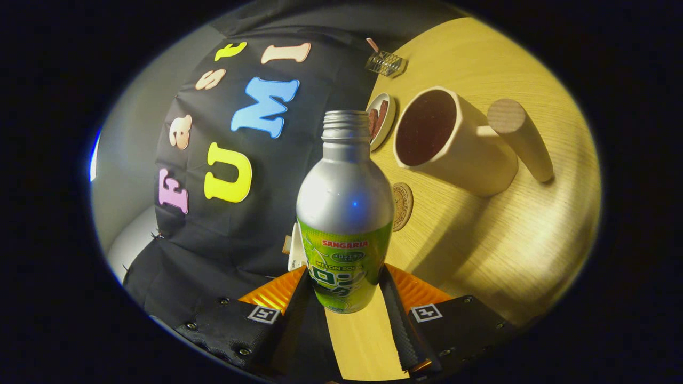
- In a horizontally flipped, selfie-style version of this photo, is the cream cup on the left or right?
- Left
- If this camera image were flipped horizontally once, which side of the cream cup would the bottle seen at 345,213 be on: left or right?
- Right
- Counting pixel rows from the top of the image, which of the bottle seen at 345,213 or the cream cup has the higher row index?
- The bottle
- Cropping slivers off the image's upper edge, which object is lost sooner, the bottle seen at 345,213 or the cream cup?
- The cream cup
